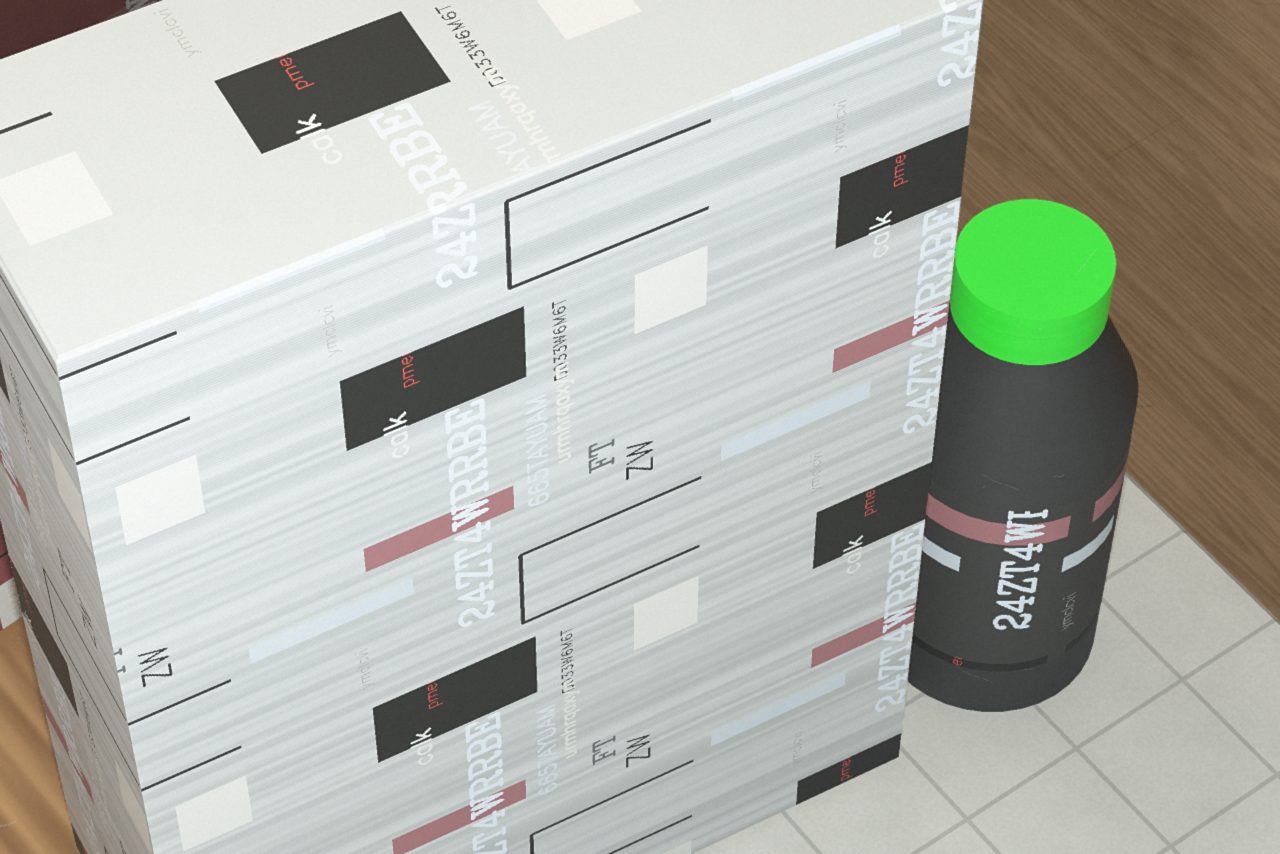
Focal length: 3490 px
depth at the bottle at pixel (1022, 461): 66.3 centimetres
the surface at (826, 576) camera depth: 65.3 centimetres
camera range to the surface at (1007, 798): 71.5 centimetres
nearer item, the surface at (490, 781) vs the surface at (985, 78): the surface at (490, 781)
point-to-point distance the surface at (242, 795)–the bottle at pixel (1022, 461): 16.3 centimetres
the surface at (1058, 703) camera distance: 72.9 centimetres
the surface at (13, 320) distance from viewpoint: 52.2 centimetres
